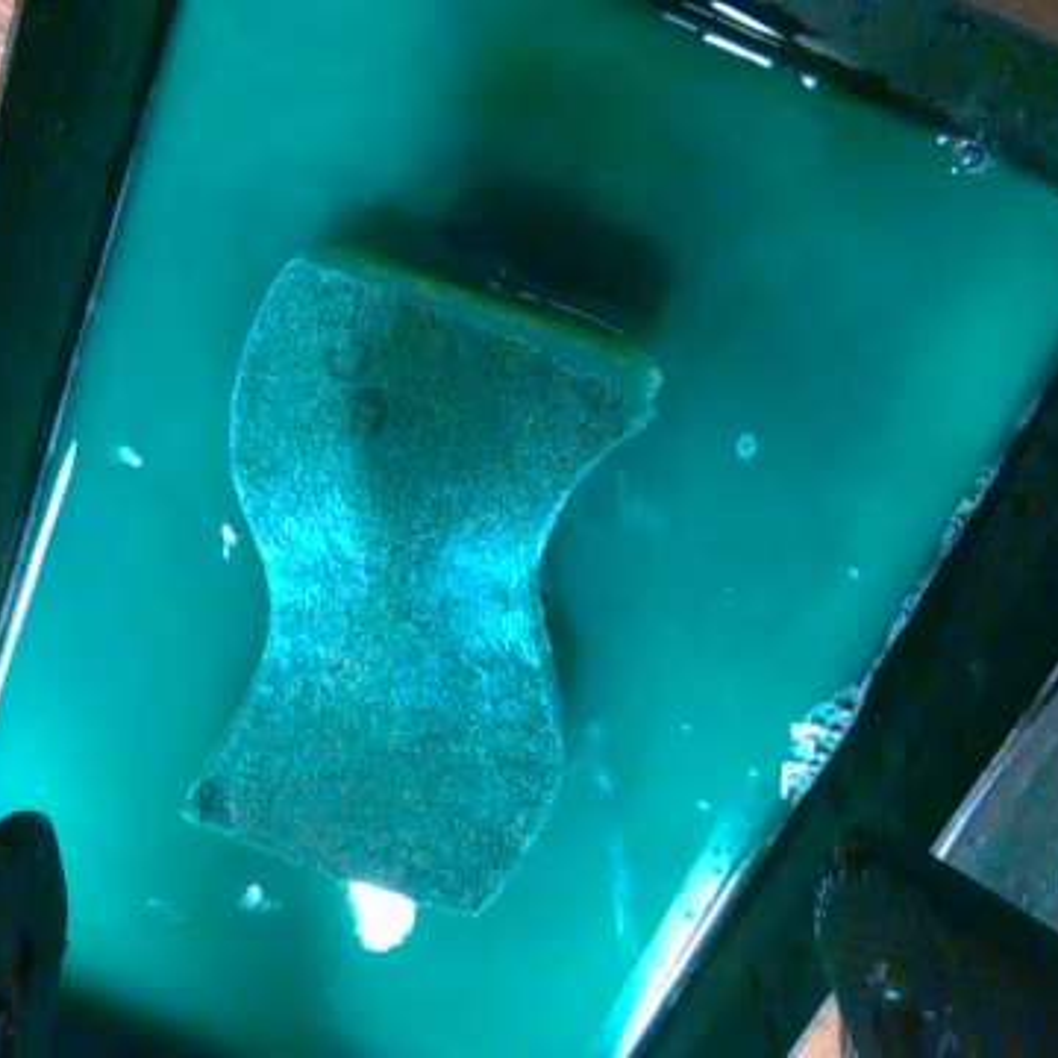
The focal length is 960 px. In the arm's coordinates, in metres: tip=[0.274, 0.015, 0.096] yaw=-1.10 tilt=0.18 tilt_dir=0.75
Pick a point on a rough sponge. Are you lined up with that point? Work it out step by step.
Rough sponge: pixel (439, 401)
Going straight down, the gripper lands at: (458, 594)
Error right in the picture ~ -0.005 m
Error up in the picture ~ 0.035 m
Picture right, in the arm's axes = (cos(yaw), sin(yaw)) = (cos(-1.10), sin(-1.10)) = (0.454, -0.891)
Picture up, in the arm's axes = (-sin(yaw), cos(yaw)) = (0.891, 0.454)
Move = error right * picture right + error up * picture up = -0.005 * (0.454, -0.891) + 0.035 * (0.891, 0.454) = (0.029, 0.020) m
New position = tip + move = (0.274, 0.015) + (0.029, 0.020) = (0.303, 0.035) m
Length of the move = sqrt(0.029**2 + 0.020**2) = 0.035 m
Lined up (within 0.02 m)? 0.035 >= 0.02, so no
